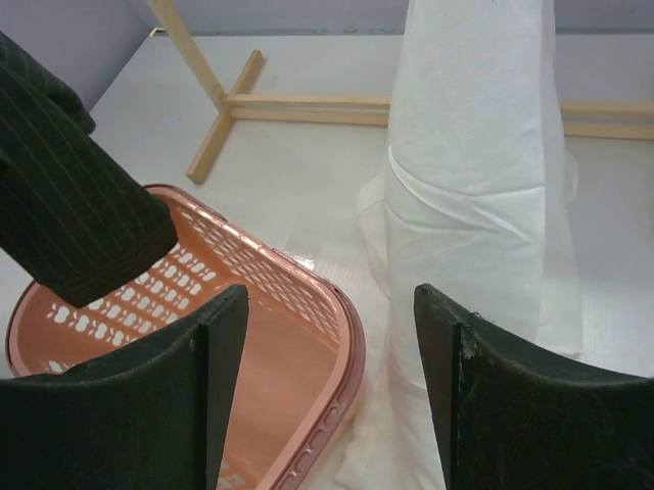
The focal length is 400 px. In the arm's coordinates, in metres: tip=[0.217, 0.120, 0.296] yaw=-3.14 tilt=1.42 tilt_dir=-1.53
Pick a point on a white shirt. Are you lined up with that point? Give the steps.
White shirt: pixel (480, 184)
Spot straight below the gripper: (395, 380)
Gap right in the picture ≈ 0.063 m
Gap up in the picture ≈ 0.055 m
Picture right, in the arm's axes = (cos(yaw), sin(yaw)) = (cos(-3.14), sin(-3.14)) = (-1.000, -0.002)
Picture up, in the arm's axes = (-sin(yaw), cos(yaw)) = (0.002, -1.000)
Move = gap right × picture right + gap up × picture up = 0.063 × (-1.000, -0.002) + 0.055 × (0.002, -1.000) = (-0.063, -0.055) m
New position = tip + move = (0.217, 0.120) + (-0.063, -0.055) = (0.154, 0.065) m
Length of the move = √((-0.063)² + (-0.055)²) = 0.084 m
Lined up (within 0.02 m)? 0.084 ≥ 0.02, so no
